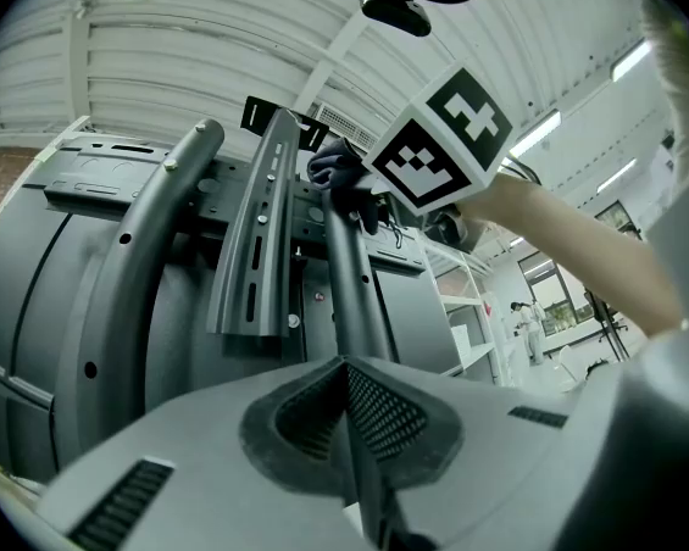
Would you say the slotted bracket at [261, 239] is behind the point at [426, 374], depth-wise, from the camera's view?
Yes

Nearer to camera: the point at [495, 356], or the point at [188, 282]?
The point at [188, 282]

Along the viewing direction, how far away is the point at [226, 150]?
1.303 m

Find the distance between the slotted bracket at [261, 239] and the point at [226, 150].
1.848 m

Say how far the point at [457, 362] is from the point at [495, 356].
1.664 m

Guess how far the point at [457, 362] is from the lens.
0.431 m

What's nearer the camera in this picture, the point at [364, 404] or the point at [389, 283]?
The point at [364, 404]

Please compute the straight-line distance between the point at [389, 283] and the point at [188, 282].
0.385 m

